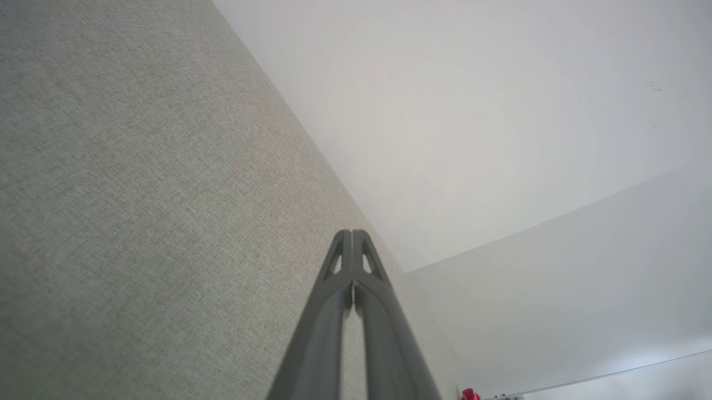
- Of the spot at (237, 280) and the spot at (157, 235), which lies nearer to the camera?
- the spot at (157, 235)
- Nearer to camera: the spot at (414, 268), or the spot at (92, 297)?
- the spot at (92, 297)
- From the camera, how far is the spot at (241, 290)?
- 196 mm
